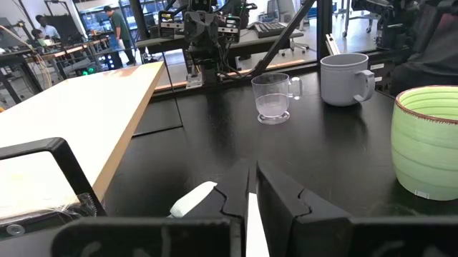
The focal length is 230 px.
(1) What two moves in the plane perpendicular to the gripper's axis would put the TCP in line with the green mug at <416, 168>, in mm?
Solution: Move the gripper 179 mm to the right and 60 mm down.
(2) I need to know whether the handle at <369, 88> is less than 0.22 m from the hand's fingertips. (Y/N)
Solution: N
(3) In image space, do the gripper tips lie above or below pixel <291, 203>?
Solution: The gripper tips appear above pixel <291, 203> in the photo.
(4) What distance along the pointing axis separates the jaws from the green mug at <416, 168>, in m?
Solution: The green mug at <416, 168>: 0.111 m.
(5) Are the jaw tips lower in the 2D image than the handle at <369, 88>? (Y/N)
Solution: Y.
